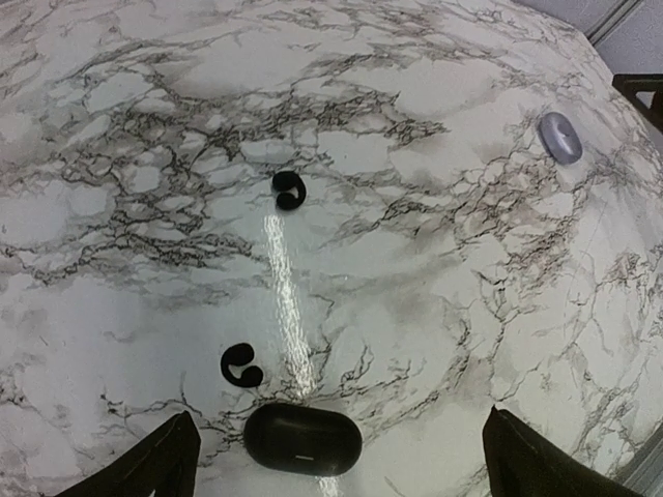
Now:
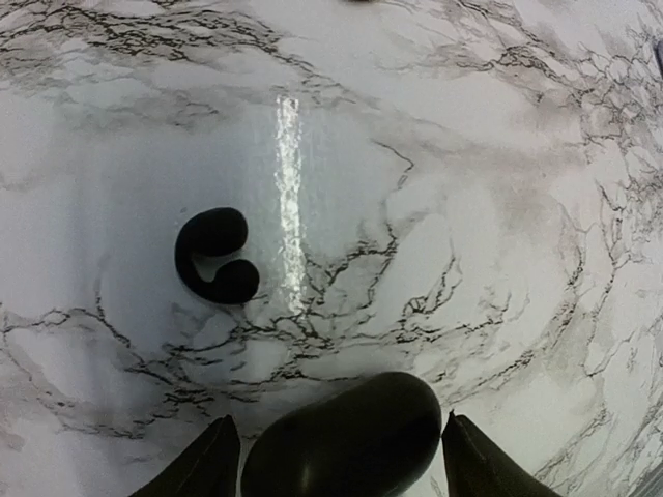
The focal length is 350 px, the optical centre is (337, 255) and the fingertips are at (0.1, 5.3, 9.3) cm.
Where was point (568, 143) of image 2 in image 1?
[443, 254]
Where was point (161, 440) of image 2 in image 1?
[221, 465]
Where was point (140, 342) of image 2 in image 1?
[207, 412]
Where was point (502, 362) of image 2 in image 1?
[414, 400]
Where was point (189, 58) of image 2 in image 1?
[207, 265]
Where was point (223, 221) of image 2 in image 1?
[242, 349]
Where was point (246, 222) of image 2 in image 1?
[252, 348]
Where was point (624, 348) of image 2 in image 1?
[532, 375]
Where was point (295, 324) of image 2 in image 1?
[284, 394]
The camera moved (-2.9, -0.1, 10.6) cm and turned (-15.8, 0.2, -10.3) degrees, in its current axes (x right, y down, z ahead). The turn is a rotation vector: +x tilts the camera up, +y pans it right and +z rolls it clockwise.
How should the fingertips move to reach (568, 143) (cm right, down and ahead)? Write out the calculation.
Same point in image 1: (443, 254)
Lens distortion: too large to triangulate
Depth ≈ 13.8 cm
Right of the camera ≈ 11.1 cm
Down from the camera ≈ -5.4 cm
From the fingertips = (right, down, depth) − fingertips = (11.1, -5.4, 13.8) − (0.1, 5.3, 9.3) = (11.0, -10.7, 4.5) cm
Would closing now pinch that exact spot? no
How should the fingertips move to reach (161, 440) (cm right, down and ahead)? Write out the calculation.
Same point in image 1: (221, 465)
Lens distortion: too large to triangulate
Depth ≈ 9.1 cm
Right of the camera ≈ -5.6 cm
Down from the camera ≈ 5.9 cm
From the fingertips = (right, down, depth) − fingertips = (-5.6, 5.9, 9.1) − (0.1, 5.3, 9.3) = (-5.7, 0.6, -0.2) cm
Would closing now pinch that exact spot? no
